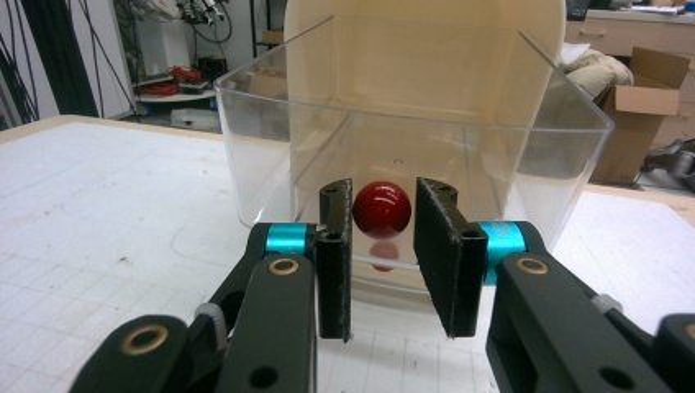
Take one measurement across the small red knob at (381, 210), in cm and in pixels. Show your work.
True span ≈ 1.9 cm
Edges: (381, 180), (381, 238)
Apparent span = 238 - 180 = 58 px
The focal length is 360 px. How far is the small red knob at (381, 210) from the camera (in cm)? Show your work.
Depth = focal length * true span / apparent span = 360 * 1.9 / 58 = 11.8 cm
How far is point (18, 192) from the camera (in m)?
0.343
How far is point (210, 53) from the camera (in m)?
2.760
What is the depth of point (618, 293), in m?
0.261
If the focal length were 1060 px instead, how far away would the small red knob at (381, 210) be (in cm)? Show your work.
Depth = focal length * true span / apparent span = 1060 * 1.9 / 58 = 34.7 cm
